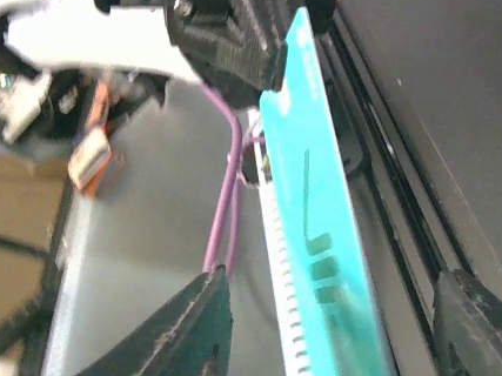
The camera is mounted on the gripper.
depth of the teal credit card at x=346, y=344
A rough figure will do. approximately 4 inches
